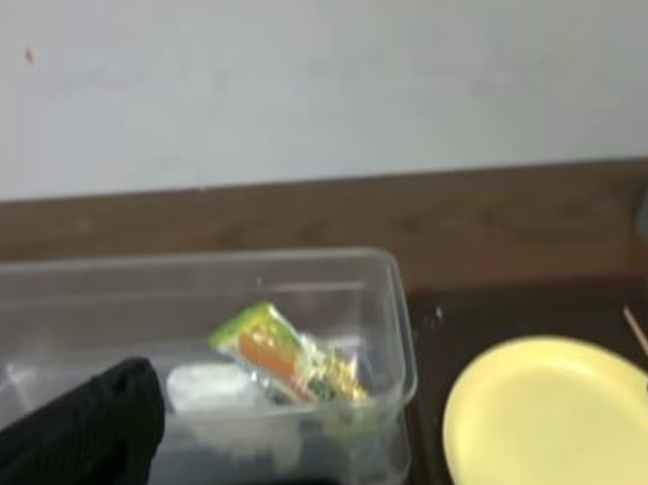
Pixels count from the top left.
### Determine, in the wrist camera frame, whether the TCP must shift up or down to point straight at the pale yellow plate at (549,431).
down

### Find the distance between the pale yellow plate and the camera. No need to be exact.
41 cm

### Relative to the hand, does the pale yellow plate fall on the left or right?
right

